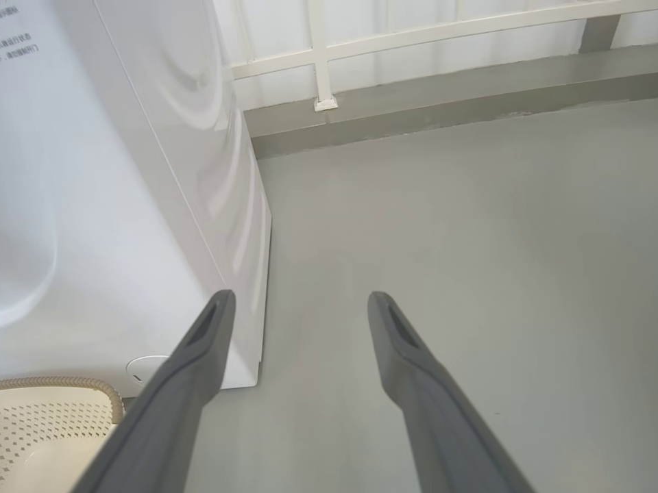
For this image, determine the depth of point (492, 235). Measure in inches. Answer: 25.5
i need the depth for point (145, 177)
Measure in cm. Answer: 24.5
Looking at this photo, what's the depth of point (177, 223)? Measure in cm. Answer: 28.5
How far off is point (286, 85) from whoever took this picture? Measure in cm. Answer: 110.5
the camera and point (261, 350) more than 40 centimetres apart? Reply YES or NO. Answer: YES.
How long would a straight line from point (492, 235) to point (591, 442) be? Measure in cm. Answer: 36.4
